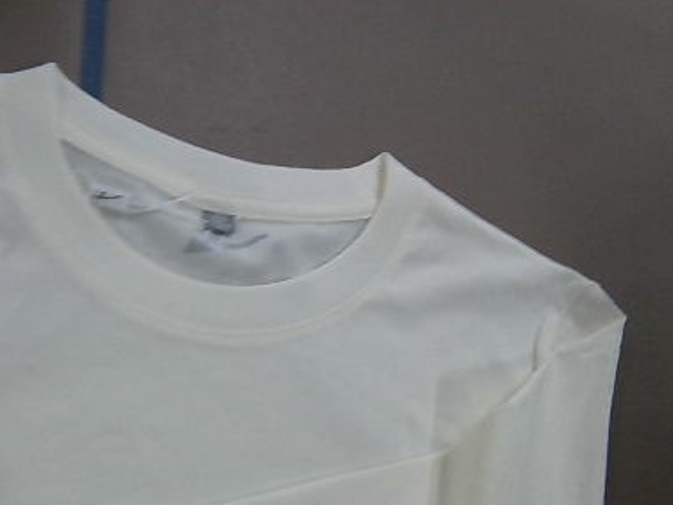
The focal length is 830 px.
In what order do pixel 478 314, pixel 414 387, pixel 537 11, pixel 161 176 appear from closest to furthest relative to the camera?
pixel 161 176, pixel 414 387, pixel 478 314, pixel 537 11

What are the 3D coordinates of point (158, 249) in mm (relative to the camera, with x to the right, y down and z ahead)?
(-77, -1, 360)

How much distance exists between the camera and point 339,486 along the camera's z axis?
36.5 cm

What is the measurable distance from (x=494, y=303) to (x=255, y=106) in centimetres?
15.8

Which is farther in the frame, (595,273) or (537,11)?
(537,11)

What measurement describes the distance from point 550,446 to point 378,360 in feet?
0.347

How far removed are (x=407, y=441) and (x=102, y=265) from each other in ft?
0.527

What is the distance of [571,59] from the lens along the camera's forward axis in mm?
515

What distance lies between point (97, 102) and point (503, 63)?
0.237m

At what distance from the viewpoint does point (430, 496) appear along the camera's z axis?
38.4 cm

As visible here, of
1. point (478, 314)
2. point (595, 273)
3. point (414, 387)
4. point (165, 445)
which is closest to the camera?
point (165, 445)

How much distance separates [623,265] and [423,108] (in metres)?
0.150

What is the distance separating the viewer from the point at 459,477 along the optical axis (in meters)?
0.394

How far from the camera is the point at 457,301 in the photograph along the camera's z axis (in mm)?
424

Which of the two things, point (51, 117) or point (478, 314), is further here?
point (478, 314)

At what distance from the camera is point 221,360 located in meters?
0.358

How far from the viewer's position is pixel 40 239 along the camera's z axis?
13.30 inches

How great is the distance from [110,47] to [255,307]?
0.133 m

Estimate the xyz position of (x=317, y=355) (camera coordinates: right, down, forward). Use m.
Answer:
(-0.009, 0.047, 0.380)

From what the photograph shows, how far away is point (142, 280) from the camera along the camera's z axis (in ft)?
1.157

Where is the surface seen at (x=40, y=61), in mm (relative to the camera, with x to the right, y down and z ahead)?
(-127, -82, 361)

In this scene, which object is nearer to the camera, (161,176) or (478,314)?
(161,176)

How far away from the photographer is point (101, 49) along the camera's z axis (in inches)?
14.81
